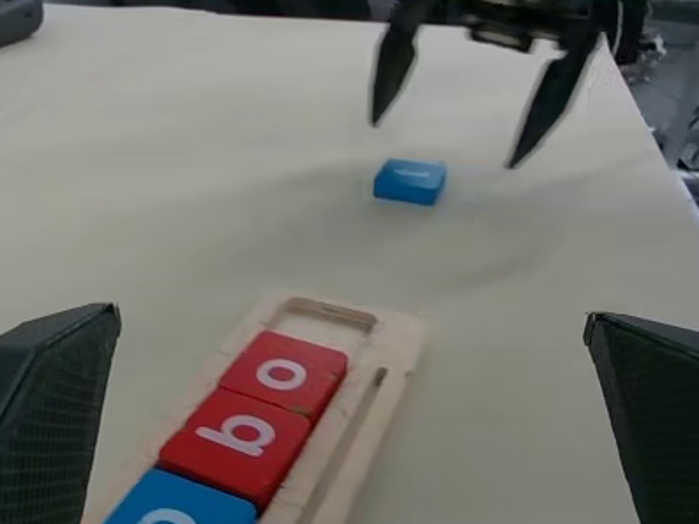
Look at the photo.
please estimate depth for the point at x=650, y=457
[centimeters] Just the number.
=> 8.7
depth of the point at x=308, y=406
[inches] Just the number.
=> 7.4
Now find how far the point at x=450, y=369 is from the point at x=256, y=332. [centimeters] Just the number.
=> 6.4
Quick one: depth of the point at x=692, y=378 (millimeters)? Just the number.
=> 79
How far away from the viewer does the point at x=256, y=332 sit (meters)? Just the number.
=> 0.227
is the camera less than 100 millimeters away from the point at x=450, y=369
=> no
